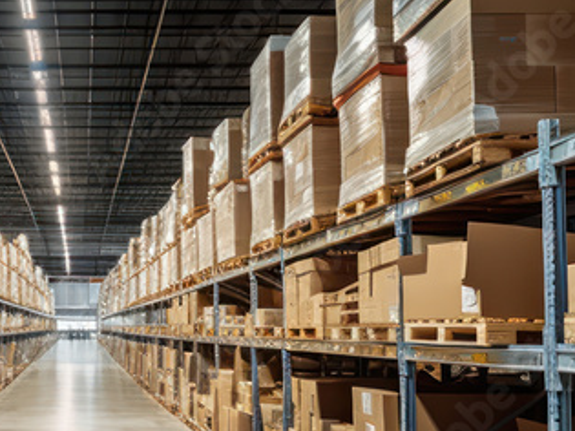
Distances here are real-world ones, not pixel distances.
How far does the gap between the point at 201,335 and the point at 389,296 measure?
6.43 metres

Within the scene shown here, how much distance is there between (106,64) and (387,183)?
14871 millimetres

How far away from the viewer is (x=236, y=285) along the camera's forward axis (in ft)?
35.1

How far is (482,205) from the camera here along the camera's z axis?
5.11m

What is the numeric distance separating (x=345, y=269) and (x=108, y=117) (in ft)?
57.6

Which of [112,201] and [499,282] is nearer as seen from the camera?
[499,282]

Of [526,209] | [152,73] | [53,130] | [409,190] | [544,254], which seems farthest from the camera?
[53,130]

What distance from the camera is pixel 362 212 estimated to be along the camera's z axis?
545cm

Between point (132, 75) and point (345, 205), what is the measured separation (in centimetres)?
1518

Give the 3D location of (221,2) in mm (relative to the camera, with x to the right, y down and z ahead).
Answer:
(-1546, -4566, 16414)

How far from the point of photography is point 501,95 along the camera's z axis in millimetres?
4115

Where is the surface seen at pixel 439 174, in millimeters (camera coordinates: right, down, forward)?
(754, -212, 4461)

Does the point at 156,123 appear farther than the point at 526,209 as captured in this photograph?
Yes

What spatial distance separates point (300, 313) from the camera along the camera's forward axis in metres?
6.82

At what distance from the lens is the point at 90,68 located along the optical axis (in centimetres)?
1894

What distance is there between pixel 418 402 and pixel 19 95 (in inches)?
717

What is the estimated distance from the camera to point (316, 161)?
6301 mm

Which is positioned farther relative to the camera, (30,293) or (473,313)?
(30,293)

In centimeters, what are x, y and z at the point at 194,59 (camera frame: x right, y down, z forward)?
(-242, -389, 1869)

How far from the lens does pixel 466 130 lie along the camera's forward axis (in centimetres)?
411

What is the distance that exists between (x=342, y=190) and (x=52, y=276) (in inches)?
2274

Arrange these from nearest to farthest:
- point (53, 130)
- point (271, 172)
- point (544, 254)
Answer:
point (544, 254), point (271, 172), point (53, 130)

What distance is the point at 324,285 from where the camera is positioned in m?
6.57
